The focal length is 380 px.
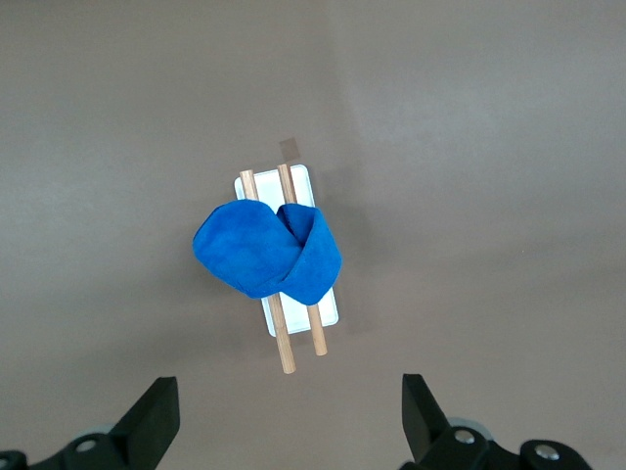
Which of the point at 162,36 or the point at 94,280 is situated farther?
the point at 94,280

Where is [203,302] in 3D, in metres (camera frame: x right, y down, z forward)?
(-0.167, 0.093, 0.565)

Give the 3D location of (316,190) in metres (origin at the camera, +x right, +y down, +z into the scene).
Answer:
(0.001, -0.071, 0.553)

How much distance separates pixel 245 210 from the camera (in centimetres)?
40.9

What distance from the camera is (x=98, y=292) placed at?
555 millimetres

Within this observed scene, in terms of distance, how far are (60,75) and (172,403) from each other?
0.557 m

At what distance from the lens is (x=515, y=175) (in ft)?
1.850

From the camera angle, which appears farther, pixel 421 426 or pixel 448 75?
pixel 448 75

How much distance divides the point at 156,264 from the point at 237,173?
17.8 cm

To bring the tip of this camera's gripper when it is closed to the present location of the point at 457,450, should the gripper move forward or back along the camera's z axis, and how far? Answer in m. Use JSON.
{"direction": "back", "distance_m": 0.067}

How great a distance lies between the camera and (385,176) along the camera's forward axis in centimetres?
55.5

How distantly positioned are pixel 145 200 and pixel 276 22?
12.25 inches

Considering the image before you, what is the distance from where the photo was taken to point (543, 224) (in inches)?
22.63

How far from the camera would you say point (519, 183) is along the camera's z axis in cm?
56.6

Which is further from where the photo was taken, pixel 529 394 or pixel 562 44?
pixel 529 394

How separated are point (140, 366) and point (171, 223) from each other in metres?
0.224

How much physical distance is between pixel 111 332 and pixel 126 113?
32.0 centimetres

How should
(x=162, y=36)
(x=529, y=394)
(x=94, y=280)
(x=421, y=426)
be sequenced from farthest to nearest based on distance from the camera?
(x=529, y=394), (x=94, y=280), (x=162, y=36), (x=421, y=426)

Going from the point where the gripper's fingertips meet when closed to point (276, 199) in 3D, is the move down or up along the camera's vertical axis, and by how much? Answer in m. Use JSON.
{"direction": "up", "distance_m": 0.119}

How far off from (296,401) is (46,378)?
1.244ft

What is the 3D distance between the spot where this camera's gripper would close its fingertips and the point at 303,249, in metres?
0.221

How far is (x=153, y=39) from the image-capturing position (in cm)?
51.8

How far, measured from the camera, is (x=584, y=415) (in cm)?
61.6

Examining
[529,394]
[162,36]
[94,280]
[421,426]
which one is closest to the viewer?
[421,426]

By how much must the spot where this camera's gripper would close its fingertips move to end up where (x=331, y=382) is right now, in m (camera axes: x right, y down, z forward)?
(0.034, 0.160, 0.425)

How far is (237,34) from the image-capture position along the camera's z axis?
1.712 ft

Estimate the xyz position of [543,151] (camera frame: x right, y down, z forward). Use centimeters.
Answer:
(33.9, -13.1, 56.1)
